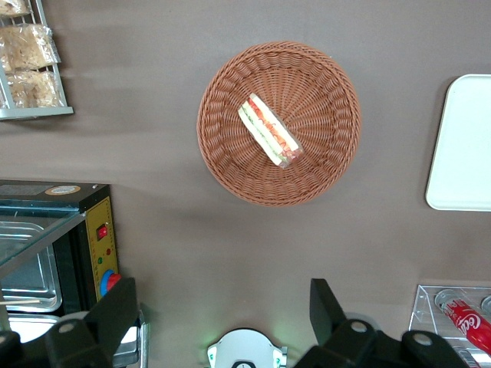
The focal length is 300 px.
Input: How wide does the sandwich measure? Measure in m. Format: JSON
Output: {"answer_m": 0.052}
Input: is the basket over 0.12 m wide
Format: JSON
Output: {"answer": true}
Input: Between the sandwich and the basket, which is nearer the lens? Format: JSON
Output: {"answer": "sandwich"}
